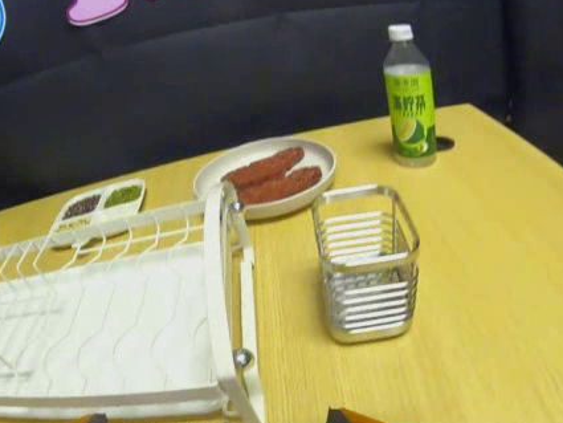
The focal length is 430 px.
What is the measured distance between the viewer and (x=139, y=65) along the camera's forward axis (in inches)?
27.79

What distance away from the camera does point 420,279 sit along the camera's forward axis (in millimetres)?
393

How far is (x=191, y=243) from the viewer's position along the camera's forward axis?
505mm

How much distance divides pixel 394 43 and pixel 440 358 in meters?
0.411

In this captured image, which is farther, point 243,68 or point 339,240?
point 243,68

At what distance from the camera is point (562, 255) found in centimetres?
36.8

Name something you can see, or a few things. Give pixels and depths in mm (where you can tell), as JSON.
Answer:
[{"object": "white dish rack", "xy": [64, 329], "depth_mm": 406}, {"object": "green-labelled bottle", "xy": [411, 96], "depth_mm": 504}, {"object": "wire basket", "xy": [366, 261]}, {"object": "wooden table", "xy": [553, 350], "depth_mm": 282}]

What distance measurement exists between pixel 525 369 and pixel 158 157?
0.720 meters

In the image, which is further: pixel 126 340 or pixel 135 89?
pixel 135 89

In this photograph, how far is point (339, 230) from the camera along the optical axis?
1.274 feet

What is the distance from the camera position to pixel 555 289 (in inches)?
13.16

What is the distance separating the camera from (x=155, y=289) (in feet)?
1.431

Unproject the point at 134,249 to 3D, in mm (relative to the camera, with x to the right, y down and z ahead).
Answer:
(-181, 53, 513)

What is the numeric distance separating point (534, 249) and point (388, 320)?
190 mm

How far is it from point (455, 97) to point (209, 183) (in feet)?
1.934

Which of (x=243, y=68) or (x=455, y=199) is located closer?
(x=455, y=199)

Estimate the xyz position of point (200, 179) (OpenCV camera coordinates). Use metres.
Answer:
(-0.114, -0.053, 0.609)

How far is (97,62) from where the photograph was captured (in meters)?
0.686
